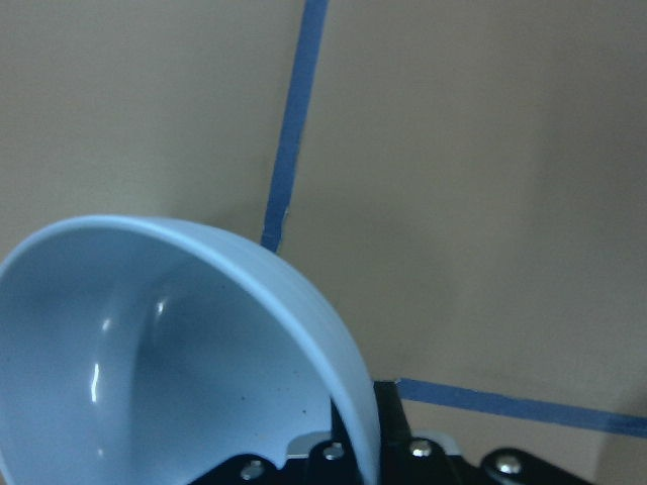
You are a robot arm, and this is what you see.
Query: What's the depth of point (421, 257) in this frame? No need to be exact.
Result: 0.21 metres
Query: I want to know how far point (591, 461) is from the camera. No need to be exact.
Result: 0.21 metres
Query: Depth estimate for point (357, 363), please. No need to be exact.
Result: 0.16 metres
